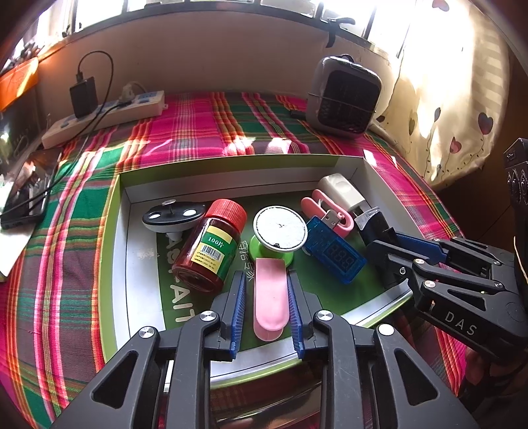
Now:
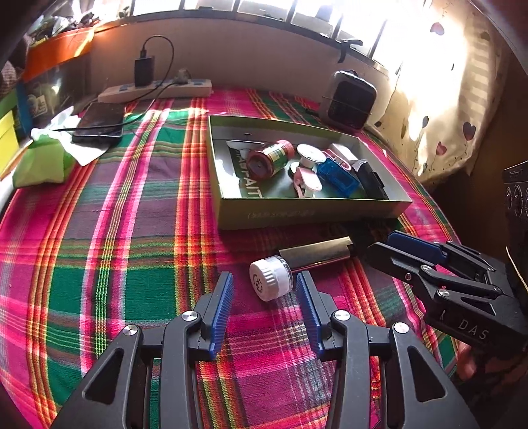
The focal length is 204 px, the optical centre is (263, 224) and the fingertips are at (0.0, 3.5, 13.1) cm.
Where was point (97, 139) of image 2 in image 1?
[20, 222]
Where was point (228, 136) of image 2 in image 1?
[158, 195]
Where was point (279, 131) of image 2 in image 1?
[237, 173]
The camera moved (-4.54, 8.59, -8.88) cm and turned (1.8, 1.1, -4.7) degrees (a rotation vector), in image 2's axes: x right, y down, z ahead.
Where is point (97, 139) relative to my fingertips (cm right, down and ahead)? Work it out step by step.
In image 1: (20, 222)
Lens distortion: too large to triangulate
Estimated depth ≈ 17.5 cm
Right of the camera ≈ -20.8 cm
Down from the camera ≈ -10.7 cm
Offset = (right, down, depth) - fingertips = (-20.8, -10.7, 17.5) - (0.0, 3.5, 13.1) = (-20.8, -14.2, 4.4) cm
Is that point where the fingertips would close? no
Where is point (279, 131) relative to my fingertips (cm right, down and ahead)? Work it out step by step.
In image 1: (237, 173)
Lens distortion: too large to triangulate
Estimated depth ≈ 25.5 cm
Right of the camera ≈ 2.2 cm
Down from the camera ≈ -12.5 cm
Offset = (right, down, depth) - fingertips = (2.2, -12.5, 25.5) - (0.0, 3.5, 13.1) = (2.2, -16.0, 12.4) cm
Is that point where the fingertips would close? no
